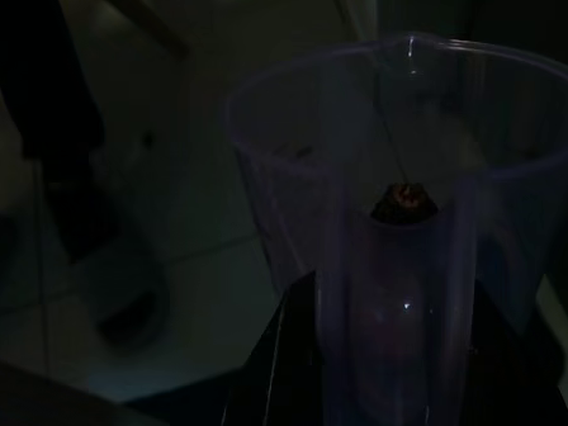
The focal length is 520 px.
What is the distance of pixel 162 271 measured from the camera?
2.532 ft

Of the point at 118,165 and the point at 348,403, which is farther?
the point at 118,165

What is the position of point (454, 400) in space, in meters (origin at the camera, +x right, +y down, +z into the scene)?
(0.023, 0.026, 0.069)

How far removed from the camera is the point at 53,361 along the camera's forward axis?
756 mm

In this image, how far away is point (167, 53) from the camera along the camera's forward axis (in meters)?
0.907

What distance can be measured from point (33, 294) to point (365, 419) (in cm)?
82.2

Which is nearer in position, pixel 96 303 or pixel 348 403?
pixel 348 403

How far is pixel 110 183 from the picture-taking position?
2.780ft

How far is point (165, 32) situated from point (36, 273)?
0.424 metres

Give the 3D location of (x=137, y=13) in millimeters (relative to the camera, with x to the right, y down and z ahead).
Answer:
(-216, -297, 768)

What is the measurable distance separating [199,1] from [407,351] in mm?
963

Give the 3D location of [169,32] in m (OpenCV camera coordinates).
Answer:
(-0.184, -0.292, 0.831)

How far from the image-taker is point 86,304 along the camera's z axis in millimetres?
716

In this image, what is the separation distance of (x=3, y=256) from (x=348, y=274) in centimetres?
86.6

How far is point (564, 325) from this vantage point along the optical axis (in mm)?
640

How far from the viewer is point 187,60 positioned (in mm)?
897

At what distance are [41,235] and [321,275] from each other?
2.776 feet

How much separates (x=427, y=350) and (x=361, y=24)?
73.0cm

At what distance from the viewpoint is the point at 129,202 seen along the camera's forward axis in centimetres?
83.0

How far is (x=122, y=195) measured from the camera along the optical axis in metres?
0.836

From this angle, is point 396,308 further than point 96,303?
No
